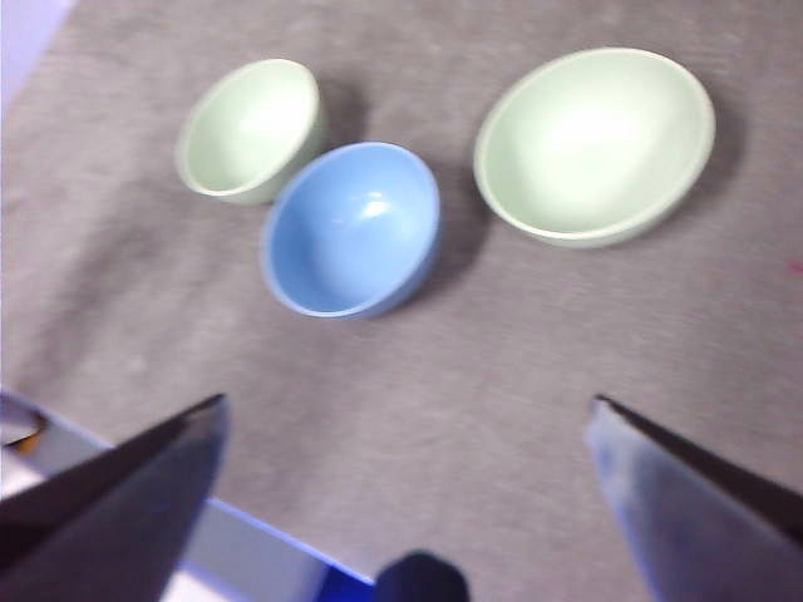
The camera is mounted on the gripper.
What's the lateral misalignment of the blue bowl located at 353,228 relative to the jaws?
Left: 0.047 m.
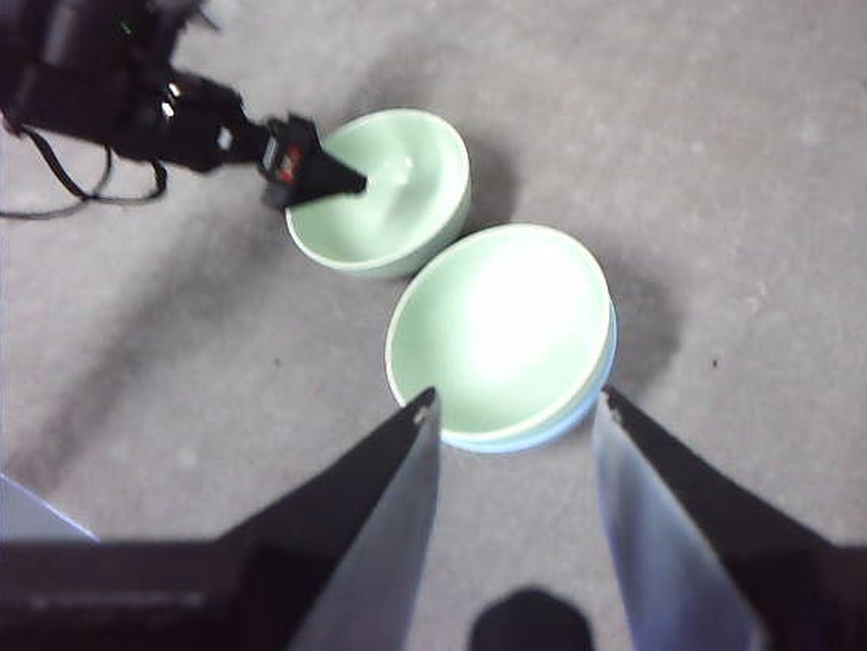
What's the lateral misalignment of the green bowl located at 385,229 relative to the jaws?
Left: 0.099 m.
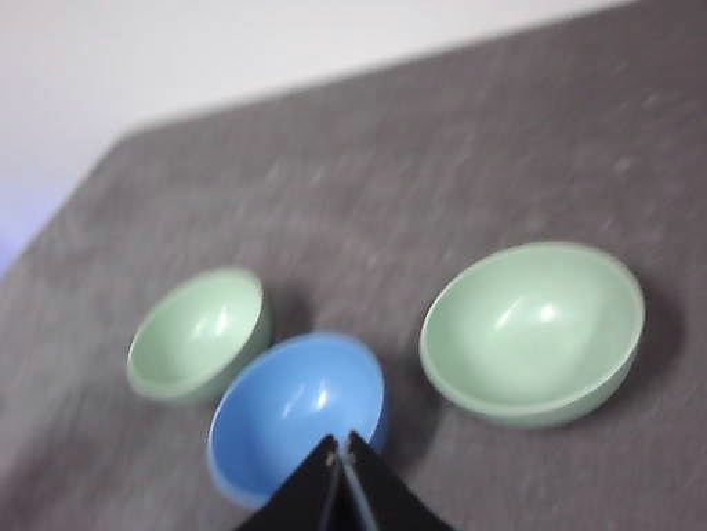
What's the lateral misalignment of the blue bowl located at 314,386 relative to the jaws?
Left: 0.022 m.
